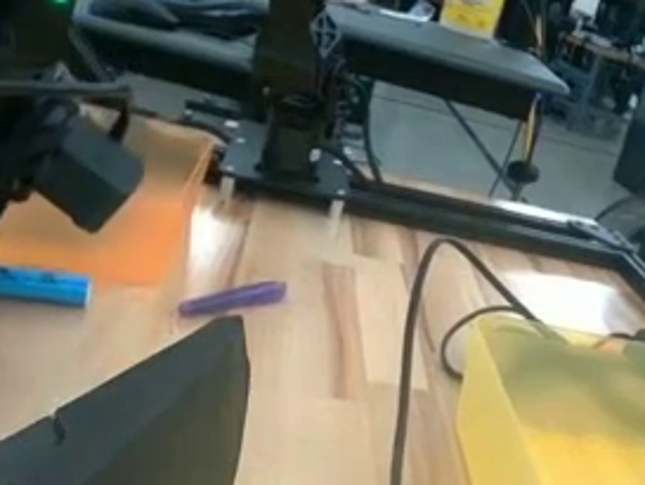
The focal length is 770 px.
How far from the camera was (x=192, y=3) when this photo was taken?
119.0 cm

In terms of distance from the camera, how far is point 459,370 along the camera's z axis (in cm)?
51.7

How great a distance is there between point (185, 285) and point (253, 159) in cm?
27.2

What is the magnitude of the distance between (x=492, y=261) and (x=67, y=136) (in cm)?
45.0

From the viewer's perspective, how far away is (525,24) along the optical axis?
141.2 cm

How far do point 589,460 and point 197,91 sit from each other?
803 millimetres

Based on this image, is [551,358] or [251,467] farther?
[551,358]

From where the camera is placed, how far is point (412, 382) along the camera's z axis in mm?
493

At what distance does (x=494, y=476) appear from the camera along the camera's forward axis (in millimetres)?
374

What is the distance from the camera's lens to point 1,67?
1.181 ft

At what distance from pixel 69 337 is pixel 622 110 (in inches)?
207.44

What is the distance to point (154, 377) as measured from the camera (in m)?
0.086

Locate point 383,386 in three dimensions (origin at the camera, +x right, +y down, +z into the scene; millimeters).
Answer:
(40, 90, 479)

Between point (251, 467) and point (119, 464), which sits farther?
point (251, 467)

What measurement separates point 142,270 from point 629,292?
1.574ft

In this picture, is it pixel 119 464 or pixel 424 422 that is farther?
pixel 424 422

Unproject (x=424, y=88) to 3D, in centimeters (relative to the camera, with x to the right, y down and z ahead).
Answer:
(14.4, -21.5, 105.4)

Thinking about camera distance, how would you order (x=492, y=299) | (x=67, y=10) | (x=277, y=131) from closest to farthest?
(x=67, y=10), (x=492, y=299), (x=277, y=131)

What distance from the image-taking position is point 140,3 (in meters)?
1.148

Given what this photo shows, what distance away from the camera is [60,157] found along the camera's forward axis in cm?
40.6

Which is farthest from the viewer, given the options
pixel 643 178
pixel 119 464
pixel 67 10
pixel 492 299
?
pixel 643 178

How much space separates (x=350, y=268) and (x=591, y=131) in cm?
505.5

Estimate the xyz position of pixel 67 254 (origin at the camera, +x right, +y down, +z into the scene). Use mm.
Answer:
(-167, 7, 528)
